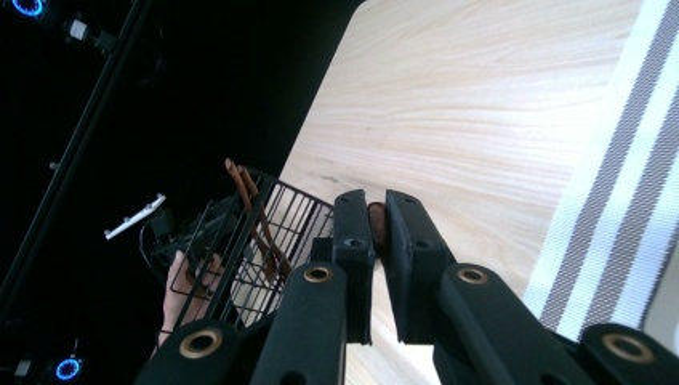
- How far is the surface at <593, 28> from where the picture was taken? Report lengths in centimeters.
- The depth is 26.7 centimetres.
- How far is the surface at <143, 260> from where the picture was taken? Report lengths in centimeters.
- The depth is 110.7 centimetres.
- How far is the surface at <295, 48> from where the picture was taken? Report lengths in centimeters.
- The depth is 116.3 centimetres.
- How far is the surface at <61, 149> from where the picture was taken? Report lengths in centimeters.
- The depth is 92.2 centimetres.
